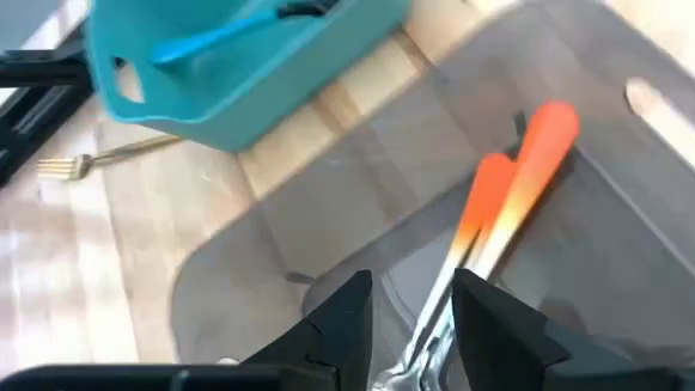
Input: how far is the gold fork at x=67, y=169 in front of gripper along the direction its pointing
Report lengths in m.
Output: 0.274 meters in the pointing direction.
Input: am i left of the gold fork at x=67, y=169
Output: No
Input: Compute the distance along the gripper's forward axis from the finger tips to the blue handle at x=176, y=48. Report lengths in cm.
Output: The blue handle at x=176, y=48: 21.5 centimeters.
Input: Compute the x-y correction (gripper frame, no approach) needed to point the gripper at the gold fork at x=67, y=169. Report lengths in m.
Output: Go 0.318 meters left and 0.034 meters down.
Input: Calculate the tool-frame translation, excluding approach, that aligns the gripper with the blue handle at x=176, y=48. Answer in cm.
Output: Go 16.2 centimeters left and 7.2 centimeters up.
